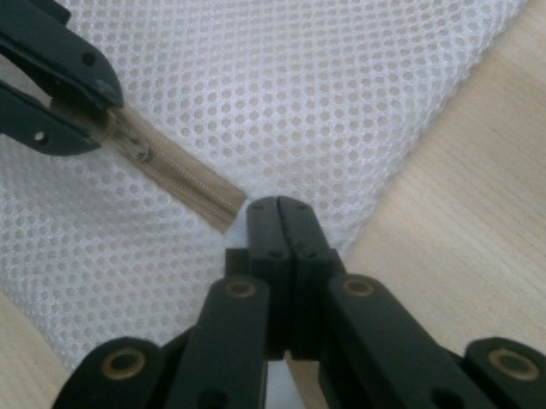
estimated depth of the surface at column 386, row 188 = 11.2 cm.
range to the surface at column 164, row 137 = 11.6 cm.
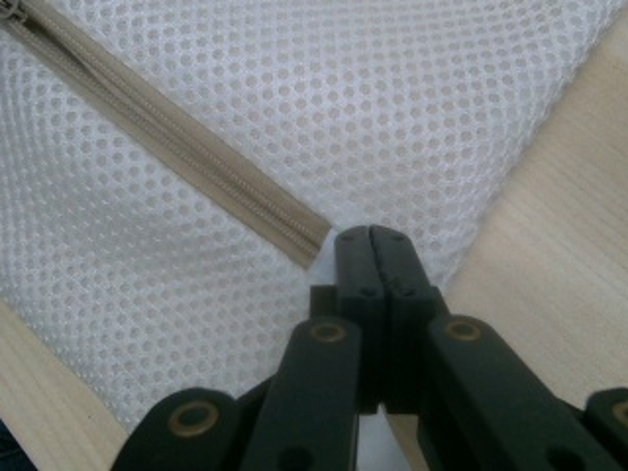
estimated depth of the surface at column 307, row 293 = 9.7 cm.
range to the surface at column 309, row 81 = 11.8 cm.
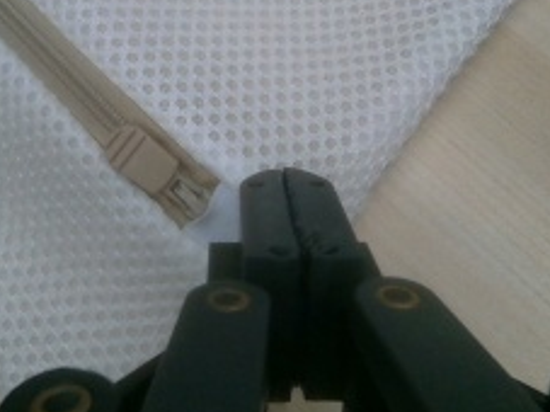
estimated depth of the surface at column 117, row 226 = 12.0 cm.
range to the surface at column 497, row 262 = 13.4 cm.
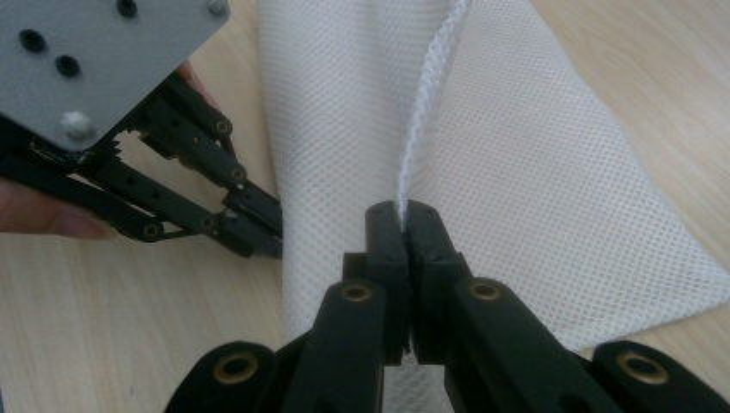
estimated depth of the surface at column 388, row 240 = 8.9 cm.
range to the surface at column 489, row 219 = 21.9 cm.
